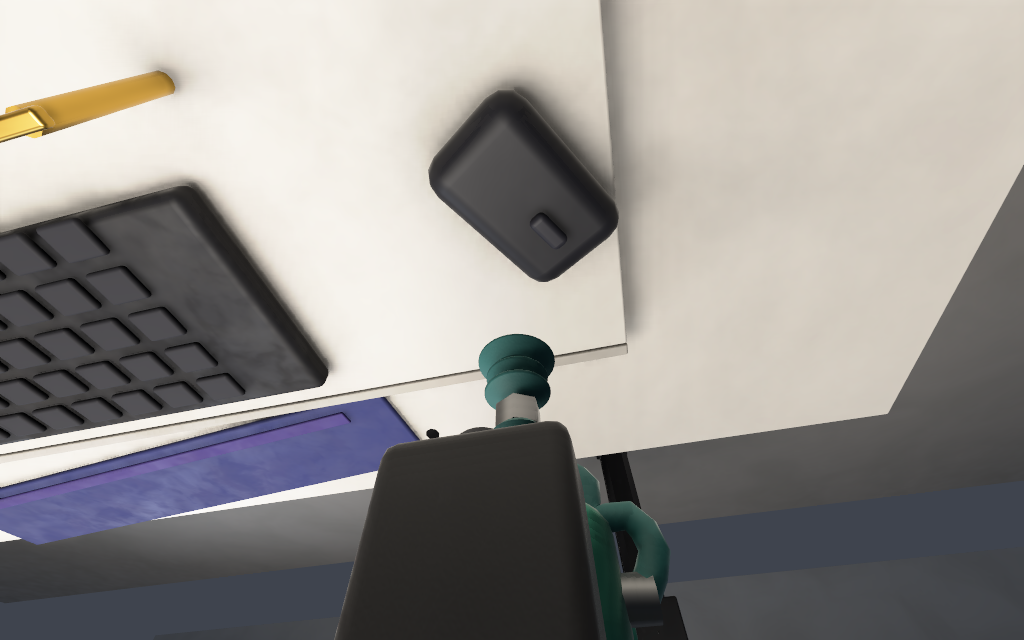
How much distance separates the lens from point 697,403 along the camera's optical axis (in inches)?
17.76

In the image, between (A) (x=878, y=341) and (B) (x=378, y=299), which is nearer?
(B) (x=378, y=299)

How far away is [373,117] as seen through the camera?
240mm

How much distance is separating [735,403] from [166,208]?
52.3 cm

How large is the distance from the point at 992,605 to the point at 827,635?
928 millimetres

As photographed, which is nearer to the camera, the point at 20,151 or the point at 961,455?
the point at 20,151

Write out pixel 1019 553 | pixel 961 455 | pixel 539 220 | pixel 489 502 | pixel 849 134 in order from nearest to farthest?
pixel 489 502 → pixel 539 220 → pixel 849 134 → pixel 961 455 → pixel 1019 553

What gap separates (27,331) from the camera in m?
0.308

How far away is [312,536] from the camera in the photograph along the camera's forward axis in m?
2.273

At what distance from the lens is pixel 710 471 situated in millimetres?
1926

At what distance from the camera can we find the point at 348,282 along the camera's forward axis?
0.312 m

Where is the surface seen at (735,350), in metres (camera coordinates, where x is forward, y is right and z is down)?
(0.402, 0.218, 0.030)

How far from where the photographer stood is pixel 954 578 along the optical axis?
8.165ft

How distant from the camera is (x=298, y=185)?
10.42 inches

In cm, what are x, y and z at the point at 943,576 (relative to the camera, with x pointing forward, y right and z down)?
(250.7, 262.7, 156.2)

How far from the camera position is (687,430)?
482mm

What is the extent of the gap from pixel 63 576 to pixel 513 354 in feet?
13.185

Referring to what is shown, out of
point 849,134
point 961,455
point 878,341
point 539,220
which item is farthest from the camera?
point 961,455

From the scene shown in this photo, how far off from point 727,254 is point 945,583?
3.639 meters

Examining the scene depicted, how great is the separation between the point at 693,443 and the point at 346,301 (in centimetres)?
180.7

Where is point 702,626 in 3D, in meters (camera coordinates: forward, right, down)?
(2.587, 1.197, 1.926)

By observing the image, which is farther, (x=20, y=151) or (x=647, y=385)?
(x=647, y=385)

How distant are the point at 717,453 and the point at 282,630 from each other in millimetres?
3451
